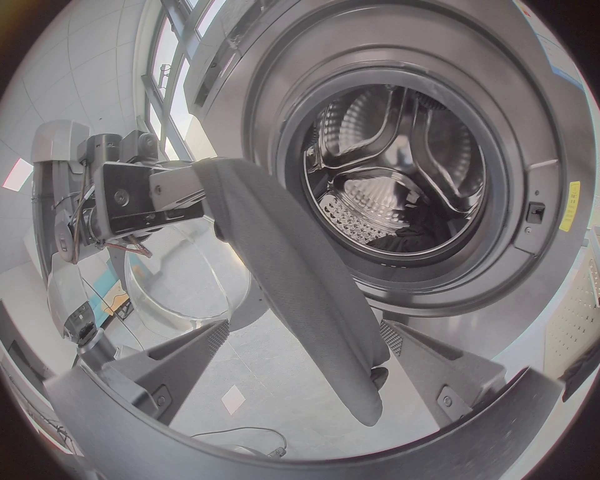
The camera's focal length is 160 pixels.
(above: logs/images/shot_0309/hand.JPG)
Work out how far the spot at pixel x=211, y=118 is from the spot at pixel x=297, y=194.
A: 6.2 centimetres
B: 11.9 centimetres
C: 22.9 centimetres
C: 22.9 centimetres
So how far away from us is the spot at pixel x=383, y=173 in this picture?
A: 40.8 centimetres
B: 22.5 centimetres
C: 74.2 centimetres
A: 40.8 centimetres
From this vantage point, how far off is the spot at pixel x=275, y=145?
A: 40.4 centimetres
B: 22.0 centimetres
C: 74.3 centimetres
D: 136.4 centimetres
B: 22.0 centimetres
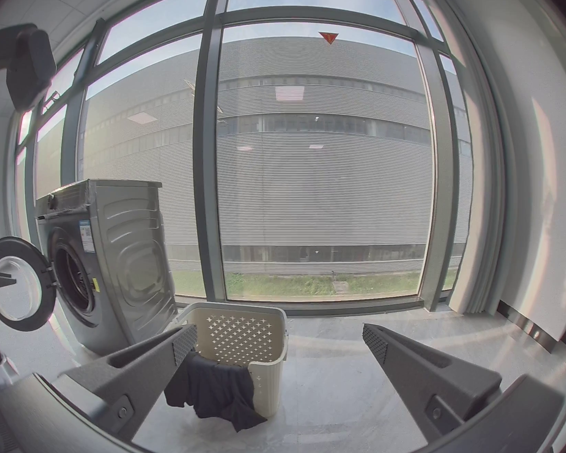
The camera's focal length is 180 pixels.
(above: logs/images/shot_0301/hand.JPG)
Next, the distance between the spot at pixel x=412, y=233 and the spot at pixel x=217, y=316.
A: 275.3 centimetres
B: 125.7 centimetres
B: 125.7 centimetres
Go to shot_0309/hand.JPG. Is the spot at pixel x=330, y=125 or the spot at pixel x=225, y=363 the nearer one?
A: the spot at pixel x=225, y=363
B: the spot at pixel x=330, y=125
B: the spot at pixel x=330, y=125
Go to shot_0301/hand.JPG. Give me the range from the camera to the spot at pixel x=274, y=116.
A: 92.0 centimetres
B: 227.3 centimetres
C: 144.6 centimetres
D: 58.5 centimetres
A: 92.0 centimetres
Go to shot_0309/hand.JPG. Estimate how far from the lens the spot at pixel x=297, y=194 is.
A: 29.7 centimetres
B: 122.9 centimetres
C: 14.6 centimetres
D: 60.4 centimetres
A: 29.7 centimetres
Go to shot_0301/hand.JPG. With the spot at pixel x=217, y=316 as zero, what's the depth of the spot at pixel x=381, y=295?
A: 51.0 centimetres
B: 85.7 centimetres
A: 51.0 centimetres
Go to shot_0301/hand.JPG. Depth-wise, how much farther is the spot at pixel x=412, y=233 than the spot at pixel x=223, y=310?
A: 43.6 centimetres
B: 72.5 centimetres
A: 43.6 centimetres
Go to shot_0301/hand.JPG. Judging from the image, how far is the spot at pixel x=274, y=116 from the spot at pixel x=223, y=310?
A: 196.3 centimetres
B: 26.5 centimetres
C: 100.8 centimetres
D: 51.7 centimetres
C: 100.8 centimetres
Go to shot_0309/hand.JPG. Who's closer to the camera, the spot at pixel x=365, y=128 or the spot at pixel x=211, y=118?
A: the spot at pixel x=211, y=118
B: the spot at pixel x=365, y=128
A: the spot at pixel x=211, y=118
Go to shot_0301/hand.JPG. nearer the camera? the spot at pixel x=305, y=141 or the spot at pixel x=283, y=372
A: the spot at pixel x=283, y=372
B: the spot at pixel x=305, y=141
A: the spot at pixel x=283, y=372
